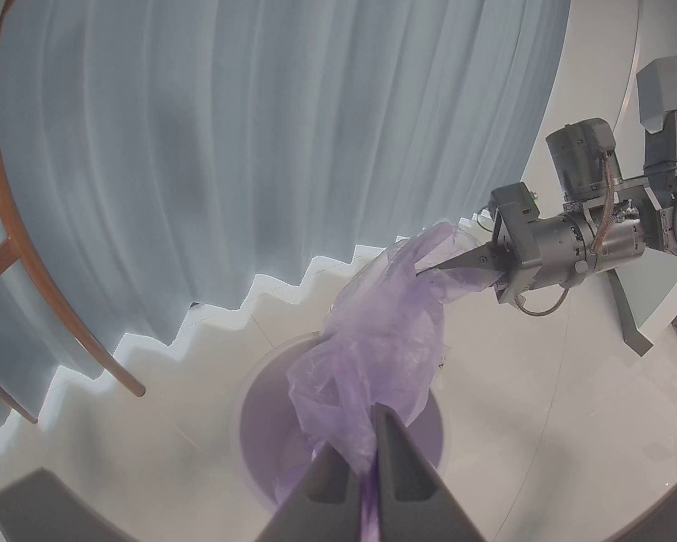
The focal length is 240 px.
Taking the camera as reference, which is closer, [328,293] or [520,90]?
[328,293]

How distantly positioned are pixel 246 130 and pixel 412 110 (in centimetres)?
46.1

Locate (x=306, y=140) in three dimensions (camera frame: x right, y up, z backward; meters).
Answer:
(-0.066, 0.258, -0.440)

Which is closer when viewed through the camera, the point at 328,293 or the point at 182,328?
the point at 182,328

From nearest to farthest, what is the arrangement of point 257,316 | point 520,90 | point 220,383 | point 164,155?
1. point 164,155
2. point 220,383
3. point 257,316
4. point 520,90

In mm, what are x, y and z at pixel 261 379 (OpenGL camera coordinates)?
(-88, -120, -248)

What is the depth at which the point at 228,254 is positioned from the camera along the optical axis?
0.475 metres

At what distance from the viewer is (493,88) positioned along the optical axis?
735mm

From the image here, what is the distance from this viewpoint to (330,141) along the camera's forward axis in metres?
0.567

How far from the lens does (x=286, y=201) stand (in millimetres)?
530

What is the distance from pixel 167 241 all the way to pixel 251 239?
0.194 m

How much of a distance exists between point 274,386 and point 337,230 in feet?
1.754

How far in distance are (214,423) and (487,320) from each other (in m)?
0.793

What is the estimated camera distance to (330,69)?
448mm

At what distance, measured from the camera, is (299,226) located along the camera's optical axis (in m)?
0.562

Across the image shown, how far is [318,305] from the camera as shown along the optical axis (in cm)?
66.2

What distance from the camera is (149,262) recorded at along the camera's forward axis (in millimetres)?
397

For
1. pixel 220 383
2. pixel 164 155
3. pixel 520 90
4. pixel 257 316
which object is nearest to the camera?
pixel 164 155

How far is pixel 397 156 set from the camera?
67.9 cm

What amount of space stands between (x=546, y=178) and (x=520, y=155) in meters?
0.395

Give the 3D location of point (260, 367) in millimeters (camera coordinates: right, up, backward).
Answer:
(-90, -107, -249)

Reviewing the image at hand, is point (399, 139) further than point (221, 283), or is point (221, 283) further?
point (399, 139)

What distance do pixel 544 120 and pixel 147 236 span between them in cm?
240.8
